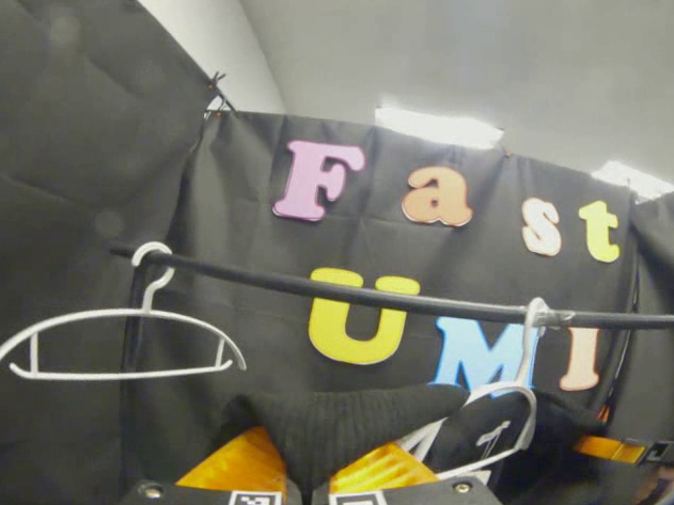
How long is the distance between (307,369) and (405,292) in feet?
1.35

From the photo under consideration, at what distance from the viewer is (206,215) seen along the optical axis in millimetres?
1113

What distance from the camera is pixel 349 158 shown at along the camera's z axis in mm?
1205

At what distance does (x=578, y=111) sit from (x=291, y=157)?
8.588 ft

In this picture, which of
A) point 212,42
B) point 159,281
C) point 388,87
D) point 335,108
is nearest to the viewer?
point 159,281

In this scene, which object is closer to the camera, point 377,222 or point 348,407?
point 348,407

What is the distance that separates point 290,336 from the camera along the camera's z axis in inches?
39.65

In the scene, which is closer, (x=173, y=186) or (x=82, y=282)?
(x=82, y=282)

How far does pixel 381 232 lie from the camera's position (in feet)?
3.72

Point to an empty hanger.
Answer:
[113, 348]

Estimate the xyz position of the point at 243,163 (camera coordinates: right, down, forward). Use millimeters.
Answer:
(-350, -378, 1204)

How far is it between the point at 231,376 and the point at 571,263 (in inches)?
47.06

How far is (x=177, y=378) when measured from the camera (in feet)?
2.89

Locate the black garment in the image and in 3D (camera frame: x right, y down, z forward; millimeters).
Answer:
(349, 422), at (6, 66, 103)

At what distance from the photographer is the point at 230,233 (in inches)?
44.55

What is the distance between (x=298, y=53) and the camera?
2298 mm

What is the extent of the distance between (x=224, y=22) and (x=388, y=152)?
150.1cm

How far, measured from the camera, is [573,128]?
7.756ft

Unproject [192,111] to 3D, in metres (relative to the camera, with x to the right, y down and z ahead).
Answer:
(-0.576, -0.648, 1.182)

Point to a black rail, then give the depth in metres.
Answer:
[435,303], 0.321 metres
